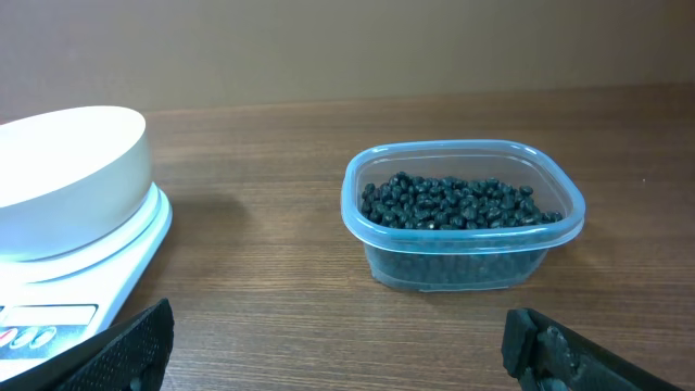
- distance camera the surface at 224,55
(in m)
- 0.548 metres
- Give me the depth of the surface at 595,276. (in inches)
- 10.6 inches
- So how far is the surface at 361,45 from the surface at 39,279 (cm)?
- 47.0 centimetres
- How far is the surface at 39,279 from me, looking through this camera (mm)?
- 263 millimetres
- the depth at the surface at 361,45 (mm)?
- 531 millimetres
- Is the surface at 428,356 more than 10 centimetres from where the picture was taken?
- yep
